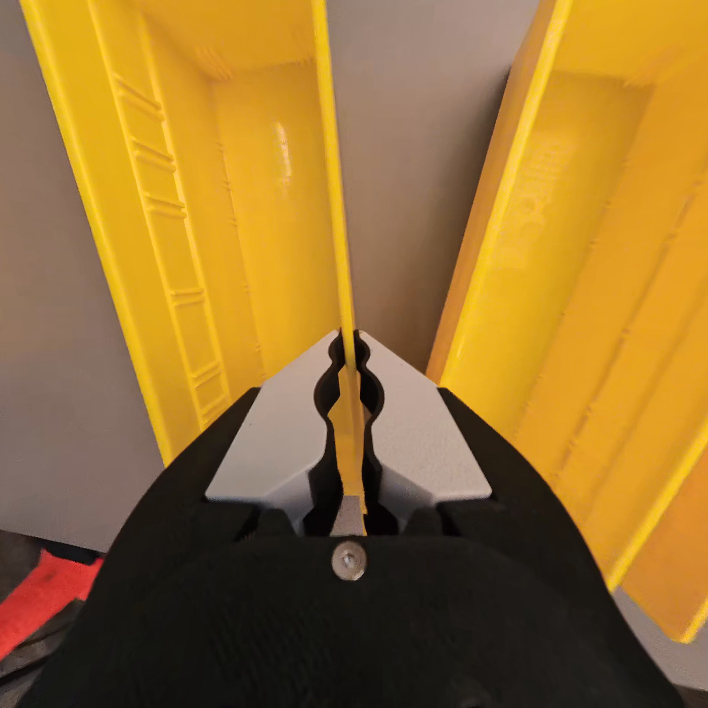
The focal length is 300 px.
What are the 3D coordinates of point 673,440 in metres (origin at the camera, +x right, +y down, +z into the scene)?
(0.137, 0.037, 0.127)

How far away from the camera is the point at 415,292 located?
0.215m

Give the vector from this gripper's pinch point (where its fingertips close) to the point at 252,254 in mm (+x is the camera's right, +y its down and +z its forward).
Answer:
(-70, -57, 58)

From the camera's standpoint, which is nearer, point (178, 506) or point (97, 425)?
point (178, 506)

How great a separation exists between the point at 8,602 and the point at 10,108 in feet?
6.283

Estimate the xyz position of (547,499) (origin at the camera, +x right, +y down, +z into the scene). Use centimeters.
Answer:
(4.1, 3.1, 6.3)

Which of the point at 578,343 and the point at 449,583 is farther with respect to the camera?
the point at 578,343

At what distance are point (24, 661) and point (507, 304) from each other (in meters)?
2.712

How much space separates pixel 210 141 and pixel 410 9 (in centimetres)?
13.9

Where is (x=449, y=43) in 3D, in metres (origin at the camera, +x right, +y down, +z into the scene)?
(0.056, -0.181, 0.173)

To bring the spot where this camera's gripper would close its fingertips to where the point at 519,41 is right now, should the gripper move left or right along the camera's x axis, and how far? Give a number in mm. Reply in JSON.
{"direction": "right", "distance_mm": 96}

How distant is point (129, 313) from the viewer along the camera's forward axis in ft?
0.434

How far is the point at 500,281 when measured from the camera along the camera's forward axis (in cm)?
20.6

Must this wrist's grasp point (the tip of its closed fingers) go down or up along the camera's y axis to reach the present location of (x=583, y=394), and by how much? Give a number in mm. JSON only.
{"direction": "down", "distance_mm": 37}

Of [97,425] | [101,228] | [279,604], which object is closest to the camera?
[279,604]

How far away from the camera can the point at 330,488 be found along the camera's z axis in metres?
0.078

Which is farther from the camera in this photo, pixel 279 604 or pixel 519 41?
pixel 519 41

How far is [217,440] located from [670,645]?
45.2 cm

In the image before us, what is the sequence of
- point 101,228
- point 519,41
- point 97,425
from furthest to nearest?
point 97,425
point 519,41
point 101,228

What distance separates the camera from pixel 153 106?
0.143 metres

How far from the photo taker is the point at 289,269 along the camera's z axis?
0.212m

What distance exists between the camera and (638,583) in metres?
0.173

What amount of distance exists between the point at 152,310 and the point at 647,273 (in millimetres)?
248

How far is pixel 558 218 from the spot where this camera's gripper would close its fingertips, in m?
0.157

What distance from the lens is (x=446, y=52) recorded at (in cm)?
17.4

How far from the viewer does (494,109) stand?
7.08 inches

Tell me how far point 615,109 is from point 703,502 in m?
0.218
